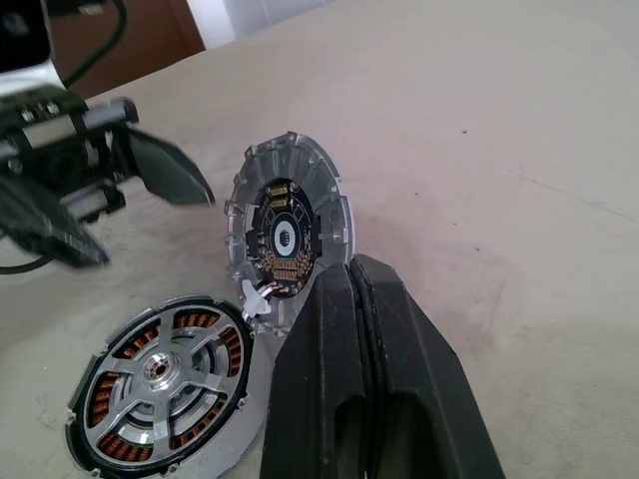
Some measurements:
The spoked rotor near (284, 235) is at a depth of 160 mm.
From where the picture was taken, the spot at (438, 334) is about 70 mm away.
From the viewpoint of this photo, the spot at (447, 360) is 66 mm away.
